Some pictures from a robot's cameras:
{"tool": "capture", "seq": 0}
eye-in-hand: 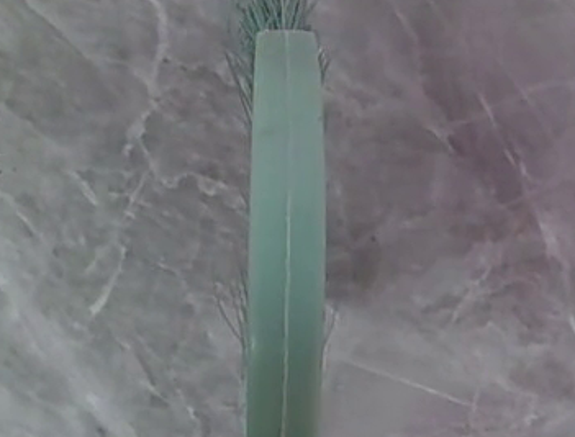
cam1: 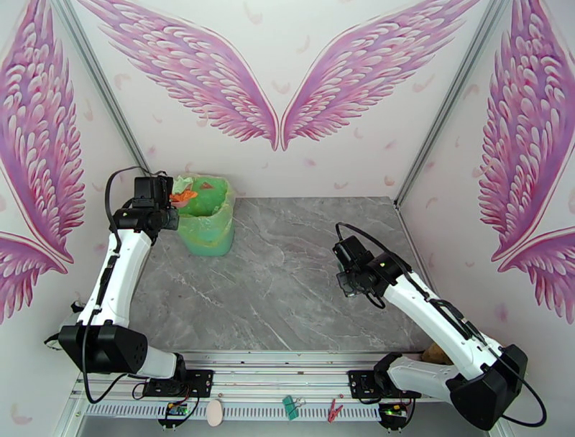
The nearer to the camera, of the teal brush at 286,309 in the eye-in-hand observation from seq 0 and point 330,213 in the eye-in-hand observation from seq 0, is the teal brush at 286,309 in the eye-in-hand observation from seq 0.
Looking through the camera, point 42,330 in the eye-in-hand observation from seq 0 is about 9.4 inches away.
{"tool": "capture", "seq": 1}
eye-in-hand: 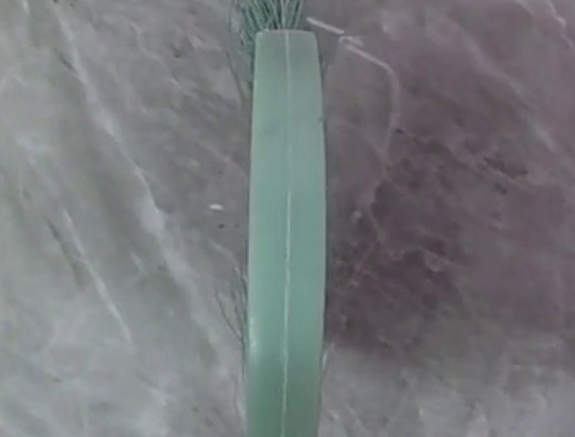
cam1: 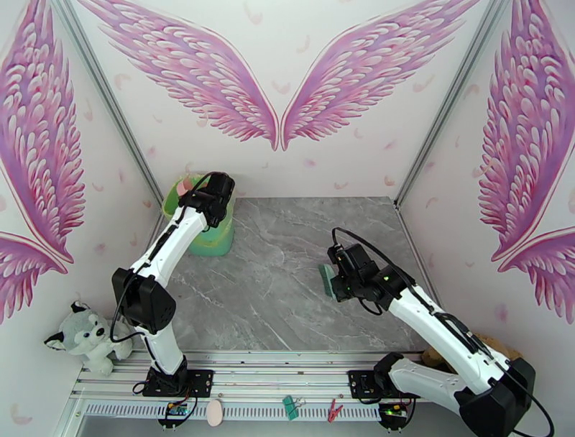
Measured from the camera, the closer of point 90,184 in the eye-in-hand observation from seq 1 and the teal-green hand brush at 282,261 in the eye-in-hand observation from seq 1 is the teal-green hand brush at 282,261 in the eye-in-hand observation from seq 1.
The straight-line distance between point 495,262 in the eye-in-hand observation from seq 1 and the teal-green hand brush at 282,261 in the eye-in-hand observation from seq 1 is 7.4 inches.
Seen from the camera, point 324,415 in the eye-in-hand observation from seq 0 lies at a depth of 10.4 inches.
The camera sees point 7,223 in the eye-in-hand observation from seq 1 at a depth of 9.7 inches.
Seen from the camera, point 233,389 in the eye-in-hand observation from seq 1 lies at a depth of 9.5 inches.
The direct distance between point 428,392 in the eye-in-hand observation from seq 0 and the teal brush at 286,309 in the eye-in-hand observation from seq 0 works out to 8.5 inches.
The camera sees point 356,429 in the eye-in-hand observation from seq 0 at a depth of 10.6 inches.
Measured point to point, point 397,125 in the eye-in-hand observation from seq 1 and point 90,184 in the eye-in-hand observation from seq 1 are 4.5 inches apart.
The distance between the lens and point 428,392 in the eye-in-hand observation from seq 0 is 10.8 inches.
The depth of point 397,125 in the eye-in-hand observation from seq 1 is 10.0 inches.
